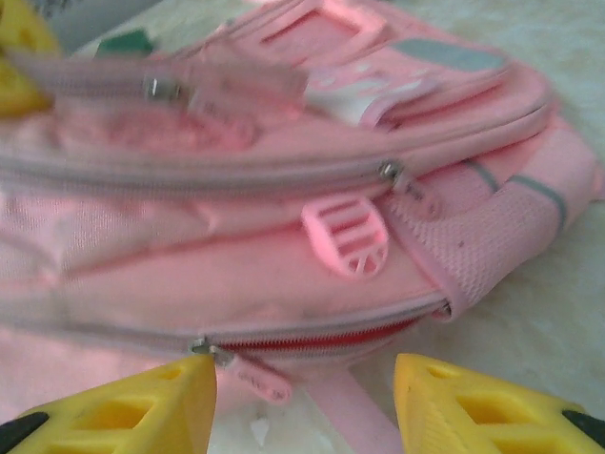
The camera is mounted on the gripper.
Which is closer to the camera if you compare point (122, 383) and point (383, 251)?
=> Point (122, 383).
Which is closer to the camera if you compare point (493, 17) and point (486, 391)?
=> Point (486, 391).
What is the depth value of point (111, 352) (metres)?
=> 0.151 metres.
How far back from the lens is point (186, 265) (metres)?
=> 0.143 metres.
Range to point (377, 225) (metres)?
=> 0.165 metres.
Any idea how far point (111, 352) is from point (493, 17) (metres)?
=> 0.469 metres.
